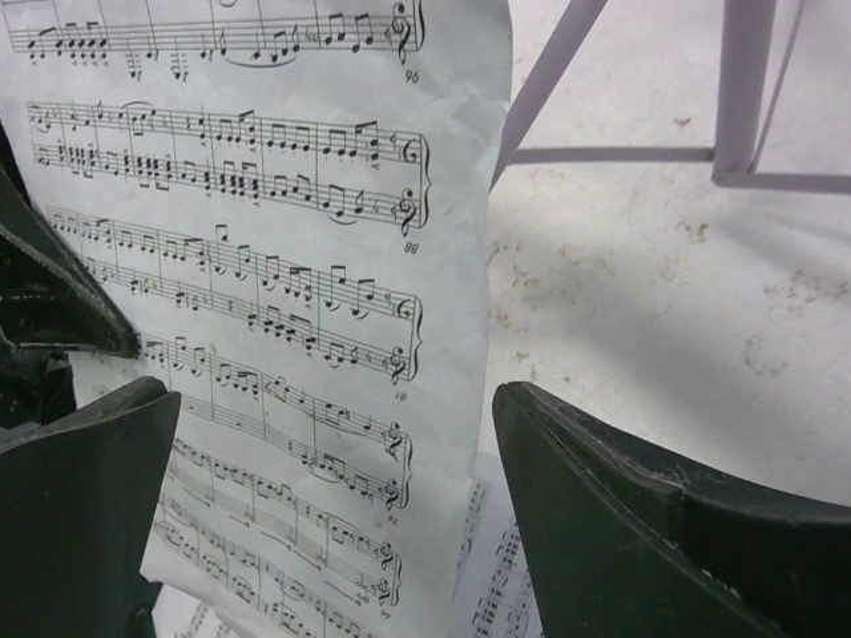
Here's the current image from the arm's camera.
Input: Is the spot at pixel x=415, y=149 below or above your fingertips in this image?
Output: above
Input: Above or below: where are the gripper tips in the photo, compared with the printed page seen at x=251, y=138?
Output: below
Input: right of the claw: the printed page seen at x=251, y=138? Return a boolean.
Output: false
